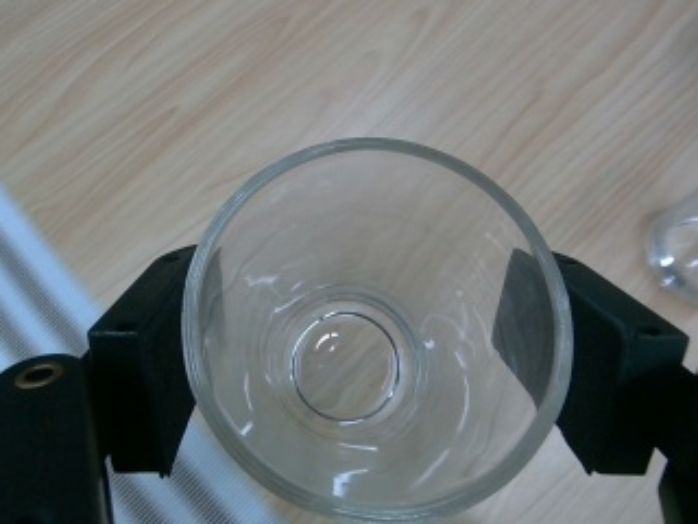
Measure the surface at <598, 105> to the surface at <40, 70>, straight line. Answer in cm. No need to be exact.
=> 36 cm
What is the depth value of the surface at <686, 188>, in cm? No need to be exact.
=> Estimated at 28 cm.
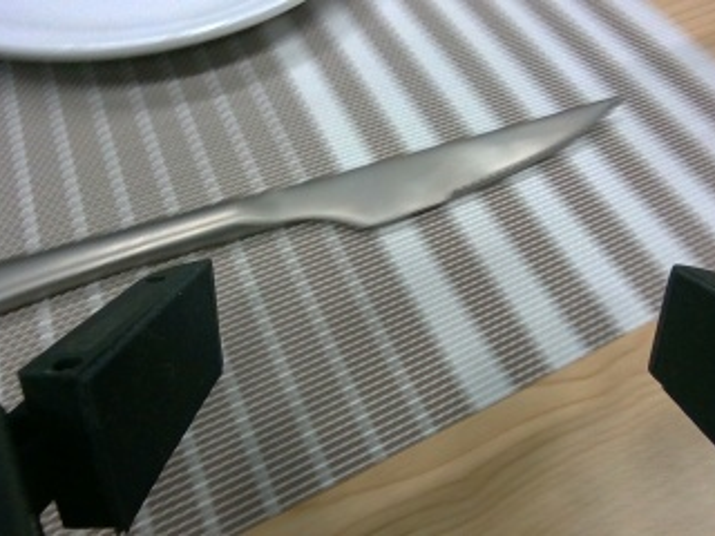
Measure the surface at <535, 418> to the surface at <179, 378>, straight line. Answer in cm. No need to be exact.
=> 8 cm
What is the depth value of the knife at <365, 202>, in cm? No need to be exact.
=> Estimated at 14 cm.
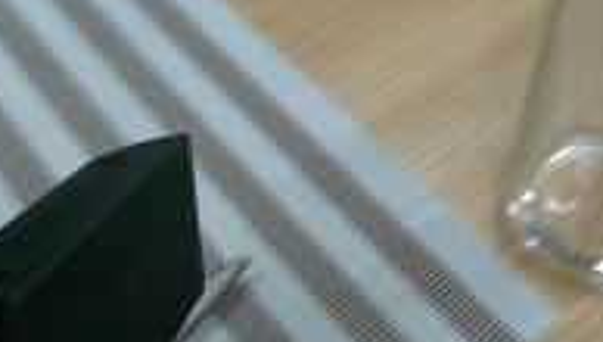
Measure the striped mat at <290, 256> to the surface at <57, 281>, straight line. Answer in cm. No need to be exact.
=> 13 cm
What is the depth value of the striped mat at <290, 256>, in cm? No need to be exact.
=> Estimated at 20 cm.
